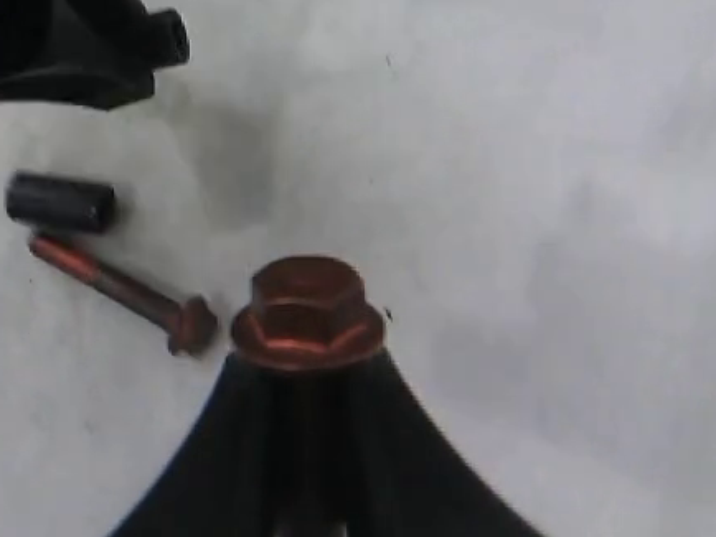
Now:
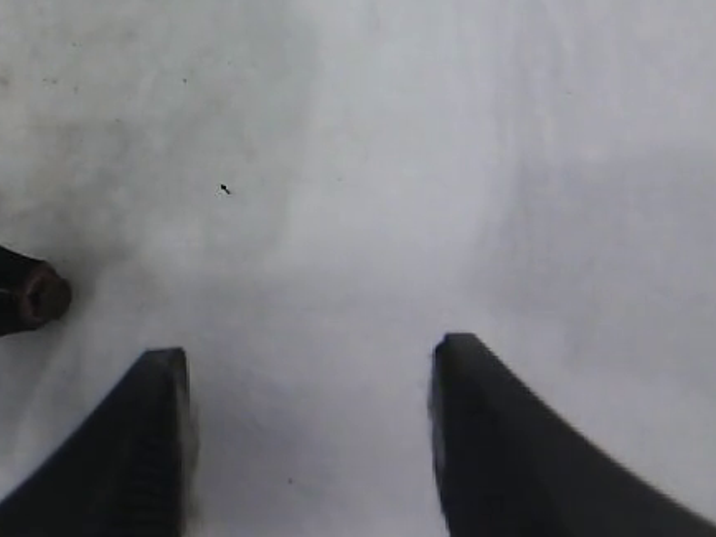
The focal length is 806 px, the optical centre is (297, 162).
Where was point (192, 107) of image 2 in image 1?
[365, 210]
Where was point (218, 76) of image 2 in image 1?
[400, 190]
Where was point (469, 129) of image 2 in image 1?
[635, 339]
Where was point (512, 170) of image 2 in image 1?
[666, 394]
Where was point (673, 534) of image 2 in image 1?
on the gripper
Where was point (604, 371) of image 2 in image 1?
out of view
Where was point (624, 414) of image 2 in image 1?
out of view
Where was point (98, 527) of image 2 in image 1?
on the gripper
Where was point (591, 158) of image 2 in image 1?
out of view
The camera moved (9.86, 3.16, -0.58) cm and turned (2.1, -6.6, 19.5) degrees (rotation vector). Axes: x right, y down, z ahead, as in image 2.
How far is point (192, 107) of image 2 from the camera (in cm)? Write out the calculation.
In image 1: (365, 210)
Lens distortion: small
Without the rotation = (365, 210) rotated by (-2.1, 6.6, -19.5) degrees = (476, 198)
Disparity in x = 476 - 192 = 284 px
Pixels from centre = 476 - 297 = 179 px
Depth = (focal length · move right - pixels from centre · move ahead) / disparity = (806 · 9.86 - 179 · (-0.58)) / 284 = (7947.16 - (-103.82)) / 284 = 8050.98 / 284 = 28.3 cm
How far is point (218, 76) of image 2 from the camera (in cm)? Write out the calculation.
In image 1: (400, 190)
Lens distortion: small
Without the rotation = (400, 190) rotated by (-2.1, 6.6, -19.5) degrees = (503, 167)
Disparity in x = 503 - 218 = 285 px
Pixels from centre = 503 - 297 = 206 px
Depth = (focal length · move right - pixels from centre · move ahead) / disparity = (806 · 9.86 - 206 · (-0.58)) / 285 = (7947.16 - (-119.48)) / 285 = 8066.64 / 285 = 28.3 cm
